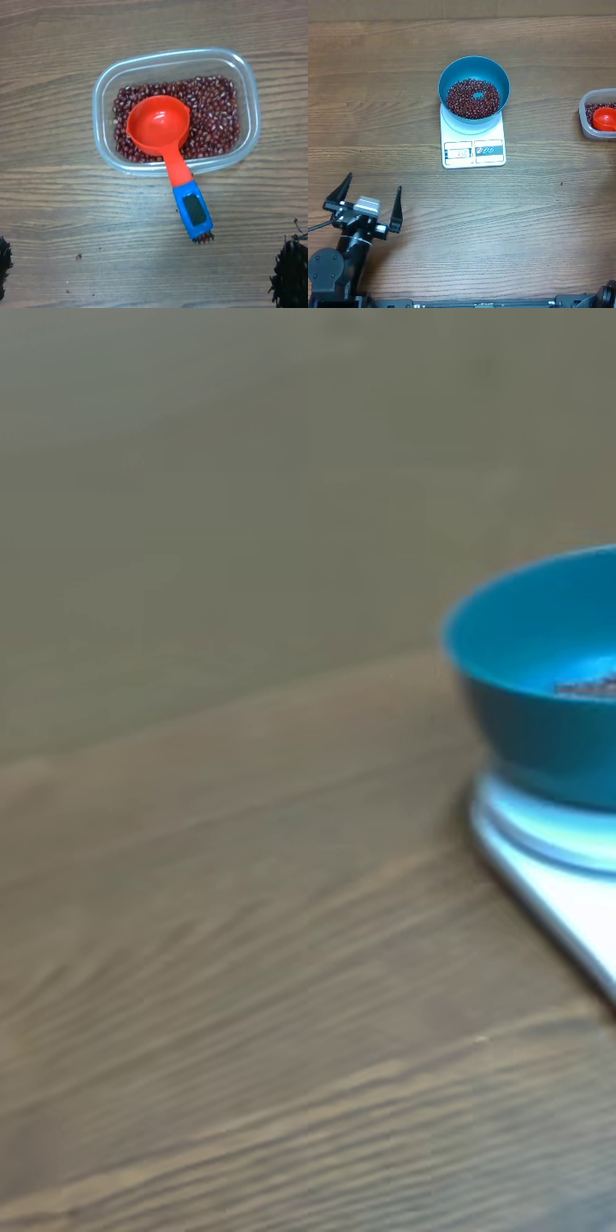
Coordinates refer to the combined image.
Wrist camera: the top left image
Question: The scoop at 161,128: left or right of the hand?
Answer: right

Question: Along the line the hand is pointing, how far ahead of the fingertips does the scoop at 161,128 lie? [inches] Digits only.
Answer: 8.4

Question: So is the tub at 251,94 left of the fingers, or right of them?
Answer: right

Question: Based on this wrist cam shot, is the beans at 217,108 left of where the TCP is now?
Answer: no

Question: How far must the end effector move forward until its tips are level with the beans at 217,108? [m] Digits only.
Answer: 0.220

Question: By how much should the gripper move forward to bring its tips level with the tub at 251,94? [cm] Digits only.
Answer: 18.7

